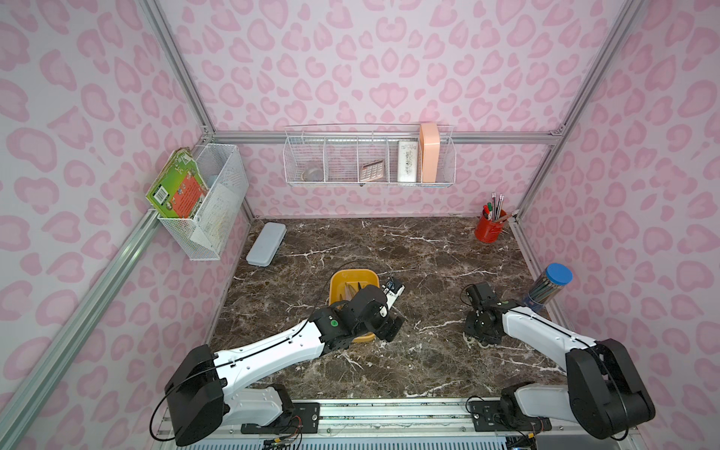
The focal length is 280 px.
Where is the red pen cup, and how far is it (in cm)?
(487, 231), 112.9 cm
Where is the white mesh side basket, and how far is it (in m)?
(194, 194), 0.795 m
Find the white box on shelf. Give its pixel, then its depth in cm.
(407, 150), 93.5 cm
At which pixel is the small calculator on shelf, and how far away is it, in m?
(375, 170), 0.959 m
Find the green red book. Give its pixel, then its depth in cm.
(177, 192), 72.9 cm
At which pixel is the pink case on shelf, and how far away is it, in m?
(429, 135), 0.831 m
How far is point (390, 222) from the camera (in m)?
1.221
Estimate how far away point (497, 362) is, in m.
0.842
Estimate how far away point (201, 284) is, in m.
0.937
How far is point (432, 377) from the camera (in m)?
0.819
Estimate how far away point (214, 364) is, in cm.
43.1
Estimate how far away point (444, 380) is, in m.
0.811
